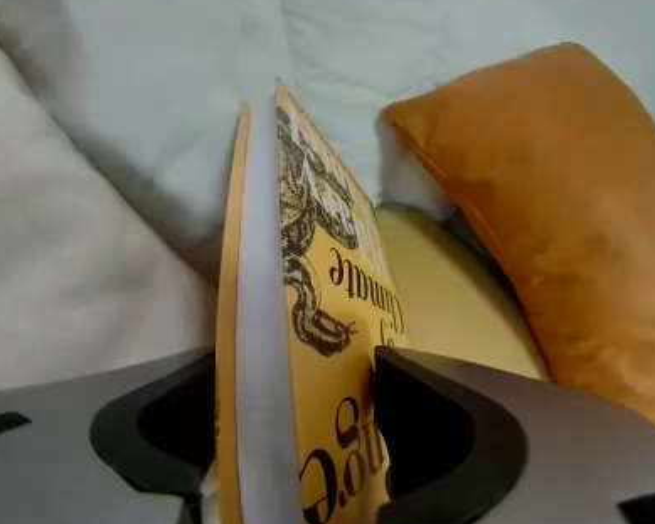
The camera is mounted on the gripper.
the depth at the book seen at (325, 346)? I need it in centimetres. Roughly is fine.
7

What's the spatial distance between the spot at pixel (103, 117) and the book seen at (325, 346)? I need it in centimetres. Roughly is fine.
15

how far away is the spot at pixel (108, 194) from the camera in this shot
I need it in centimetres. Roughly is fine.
10

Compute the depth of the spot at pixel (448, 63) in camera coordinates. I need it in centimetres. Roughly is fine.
22

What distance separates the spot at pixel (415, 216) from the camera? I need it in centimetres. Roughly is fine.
30

